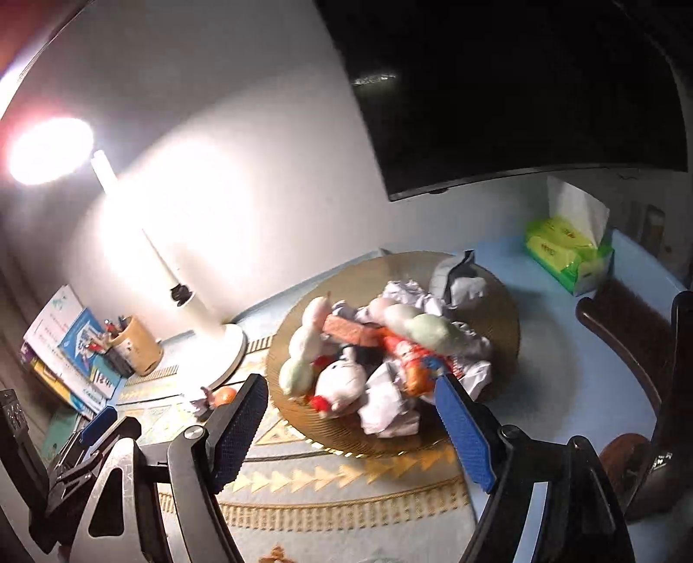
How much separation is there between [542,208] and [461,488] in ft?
1.63

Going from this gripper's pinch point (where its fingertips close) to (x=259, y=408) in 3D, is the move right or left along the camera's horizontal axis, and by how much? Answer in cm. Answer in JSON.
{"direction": "left", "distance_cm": 3.9}

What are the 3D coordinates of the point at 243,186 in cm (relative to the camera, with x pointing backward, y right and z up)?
(-36.3, -16.7, 18.9)

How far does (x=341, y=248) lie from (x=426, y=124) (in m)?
0.25

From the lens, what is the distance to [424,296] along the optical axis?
30.9 centimetres

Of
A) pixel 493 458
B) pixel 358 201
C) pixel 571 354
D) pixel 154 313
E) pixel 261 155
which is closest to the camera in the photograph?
pixel 493 458

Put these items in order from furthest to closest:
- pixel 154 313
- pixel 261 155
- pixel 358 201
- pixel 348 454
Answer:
pixel 154 313 > pixel 358 201 > pixel 261 155 > pixel 348 454

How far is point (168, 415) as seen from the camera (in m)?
0.37

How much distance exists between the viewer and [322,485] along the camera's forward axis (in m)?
0.23

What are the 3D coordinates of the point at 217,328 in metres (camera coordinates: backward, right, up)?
(-0.450, -0.245, -0.040)

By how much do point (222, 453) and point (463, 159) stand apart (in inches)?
13.20

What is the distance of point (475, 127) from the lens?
0.23 m

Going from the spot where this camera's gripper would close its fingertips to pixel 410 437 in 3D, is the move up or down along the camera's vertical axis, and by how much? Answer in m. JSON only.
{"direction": "down", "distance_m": 0.077}

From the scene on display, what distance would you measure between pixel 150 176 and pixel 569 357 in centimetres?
67.0

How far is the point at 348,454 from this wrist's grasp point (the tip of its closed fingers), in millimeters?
102

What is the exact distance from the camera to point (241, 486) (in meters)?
0.24

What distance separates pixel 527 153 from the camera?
24.3 cm

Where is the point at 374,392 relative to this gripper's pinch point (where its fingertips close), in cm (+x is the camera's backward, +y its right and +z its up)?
(-9.1, 2.0, -3.7)

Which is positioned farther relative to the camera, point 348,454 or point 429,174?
point 429,174

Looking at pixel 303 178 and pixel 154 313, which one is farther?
pixel 154 313

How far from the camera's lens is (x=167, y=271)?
363 millimetres

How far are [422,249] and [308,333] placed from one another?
0.28 metres

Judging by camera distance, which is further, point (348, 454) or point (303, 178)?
point (303, 178)

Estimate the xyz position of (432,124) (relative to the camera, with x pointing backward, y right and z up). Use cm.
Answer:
(-23.2, 8.9, 19.9)

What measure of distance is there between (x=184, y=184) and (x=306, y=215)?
22.0 cm

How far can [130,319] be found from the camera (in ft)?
1.52

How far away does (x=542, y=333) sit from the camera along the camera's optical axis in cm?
27.1
